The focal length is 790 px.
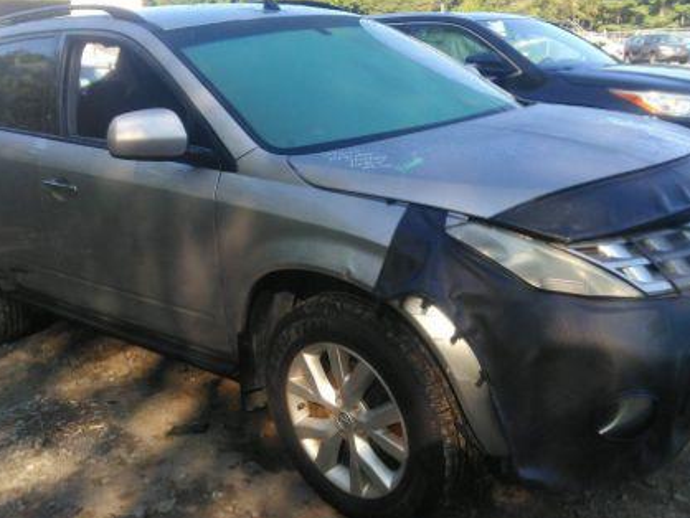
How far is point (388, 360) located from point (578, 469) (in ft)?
2.05

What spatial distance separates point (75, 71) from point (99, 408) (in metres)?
1.59

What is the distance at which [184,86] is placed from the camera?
3.05 m

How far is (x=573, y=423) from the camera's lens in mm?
2211

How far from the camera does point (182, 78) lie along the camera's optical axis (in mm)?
3065

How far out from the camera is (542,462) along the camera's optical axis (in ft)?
7.39

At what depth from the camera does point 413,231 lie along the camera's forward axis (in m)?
2.38

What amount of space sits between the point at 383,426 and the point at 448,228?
2.23 feet

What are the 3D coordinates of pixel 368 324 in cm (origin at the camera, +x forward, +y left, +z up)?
(246, -7, -20)

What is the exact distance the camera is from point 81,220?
11.5 ft

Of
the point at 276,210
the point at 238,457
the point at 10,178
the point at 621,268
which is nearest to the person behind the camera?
the point at 621,268

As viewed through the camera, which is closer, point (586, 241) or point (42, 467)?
point (586, 241)

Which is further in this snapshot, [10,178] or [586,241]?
[10,178]

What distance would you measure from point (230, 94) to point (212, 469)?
1488 mm

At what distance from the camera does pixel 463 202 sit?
2.38 m

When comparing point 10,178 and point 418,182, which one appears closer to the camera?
point 418,182

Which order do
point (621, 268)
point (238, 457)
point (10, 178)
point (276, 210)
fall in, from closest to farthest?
point (621, 268), point (276, 210), point (238, 457), point (10, 178)

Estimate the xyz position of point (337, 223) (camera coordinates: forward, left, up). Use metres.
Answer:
(2.53, 0.02, 0.11)

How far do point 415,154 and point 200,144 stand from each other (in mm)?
820

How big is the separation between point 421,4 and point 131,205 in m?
72.1

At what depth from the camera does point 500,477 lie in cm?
246

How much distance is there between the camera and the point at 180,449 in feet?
11.0

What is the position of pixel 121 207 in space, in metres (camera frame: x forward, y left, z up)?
(3.27, 0.92, 0.21)
